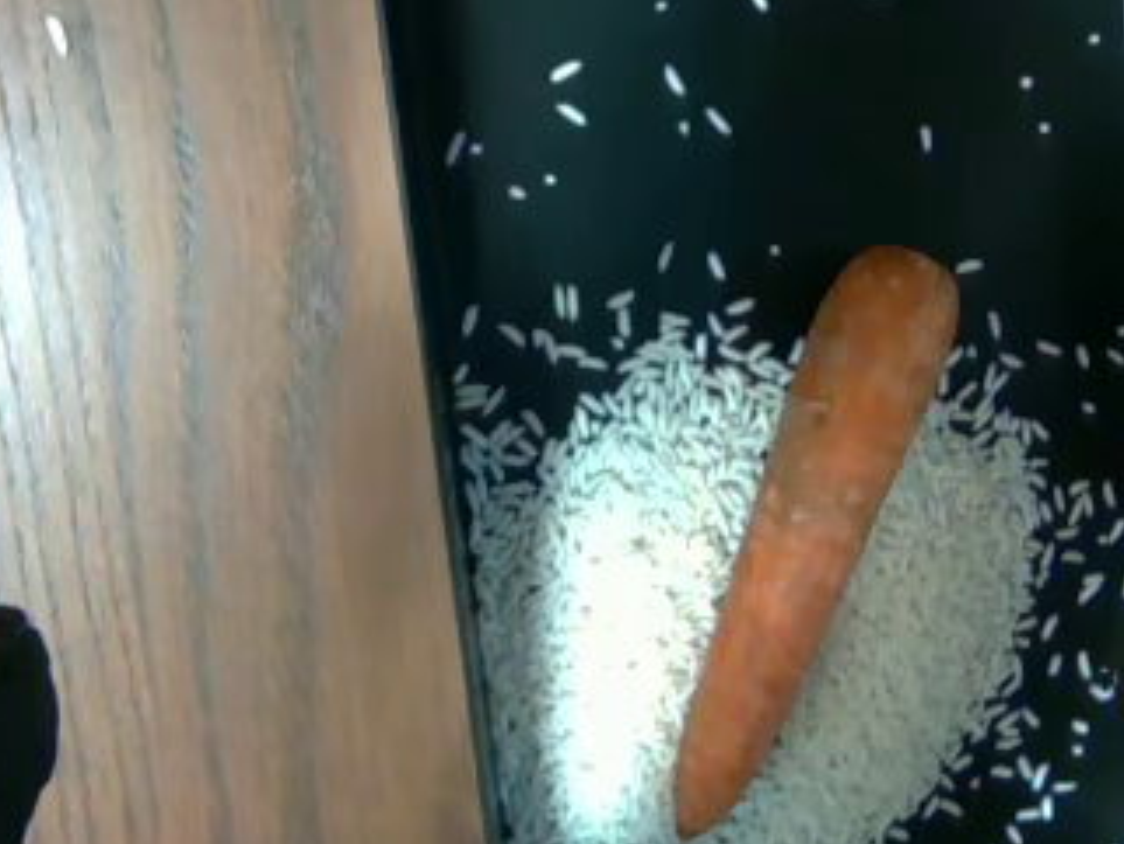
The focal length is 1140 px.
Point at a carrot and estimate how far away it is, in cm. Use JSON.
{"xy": [884, 334], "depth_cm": 22.2}
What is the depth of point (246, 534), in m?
0.226
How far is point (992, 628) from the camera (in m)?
0.267
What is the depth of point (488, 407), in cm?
23.1
